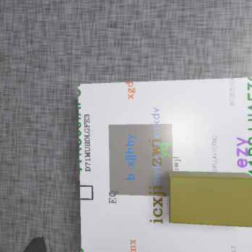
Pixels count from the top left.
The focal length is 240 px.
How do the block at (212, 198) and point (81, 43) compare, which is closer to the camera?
block at (212, 198)
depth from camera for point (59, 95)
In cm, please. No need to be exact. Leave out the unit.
25
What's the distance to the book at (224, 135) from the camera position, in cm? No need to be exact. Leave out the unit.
19
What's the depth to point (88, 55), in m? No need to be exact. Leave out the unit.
0.25
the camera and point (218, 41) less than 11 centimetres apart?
No.
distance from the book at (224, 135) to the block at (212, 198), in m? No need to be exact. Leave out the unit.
0.05
